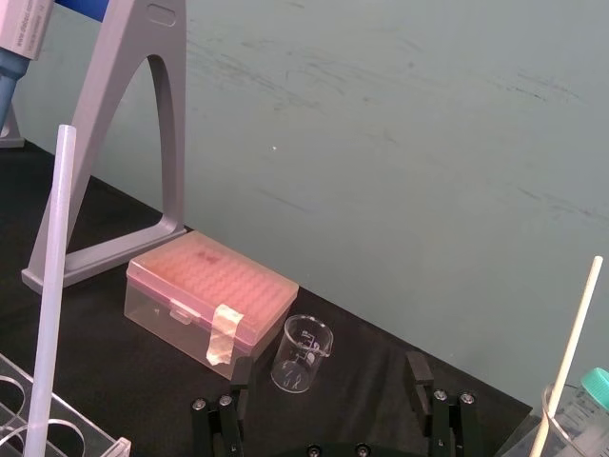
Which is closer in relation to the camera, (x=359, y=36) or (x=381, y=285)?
(x=359, y=36)

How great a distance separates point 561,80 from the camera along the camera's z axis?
501mm

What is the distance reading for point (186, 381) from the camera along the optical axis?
0.885ft

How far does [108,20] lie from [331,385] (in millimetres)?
319

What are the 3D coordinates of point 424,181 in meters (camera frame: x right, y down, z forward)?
(0.188, -0.086, 0.605)

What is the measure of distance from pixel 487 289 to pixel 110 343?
1.836 ft

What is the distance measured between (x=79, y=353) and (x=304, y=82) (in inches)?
20.61

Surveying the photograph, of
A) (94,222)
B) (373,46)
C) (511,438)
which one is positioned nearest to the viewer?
(511,438)

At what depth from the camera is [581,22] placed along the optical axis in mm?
477

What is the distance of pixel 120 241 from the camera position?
0.36 meters

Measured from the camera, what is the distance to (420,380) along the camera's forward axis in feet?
0.52

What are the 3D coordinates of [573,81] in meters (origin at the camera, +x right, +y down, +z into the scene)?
(0.355, -0.205, 0.497)

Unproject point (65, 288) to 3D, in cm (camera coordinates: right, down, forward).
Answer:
(-20.2, 4.5, 30.8)

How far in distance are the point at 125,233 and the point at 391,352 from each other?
0.31 metres

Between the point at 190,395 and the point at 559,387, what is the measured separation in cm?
24.7

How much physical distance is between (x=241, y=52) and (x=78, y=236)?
43.7cm

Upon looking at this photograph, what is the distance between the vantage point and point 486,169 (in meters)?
0.57

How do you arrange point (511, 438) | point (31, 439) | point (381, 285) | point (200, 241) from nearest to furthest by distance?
point (31, 439) < point (511, 438) < point (200, 241) < point (381, 285)

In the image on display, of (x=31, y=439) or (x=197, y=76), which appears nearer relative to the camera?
(x=31, y=439)

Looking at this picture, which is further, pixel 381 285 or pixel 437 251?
pixel 381 285

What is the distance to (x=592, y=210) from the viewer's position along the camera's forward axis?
0.53 metres

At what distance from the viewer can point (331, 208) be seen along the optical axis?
0.68m

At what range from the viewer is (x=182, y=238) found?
0.33 meters
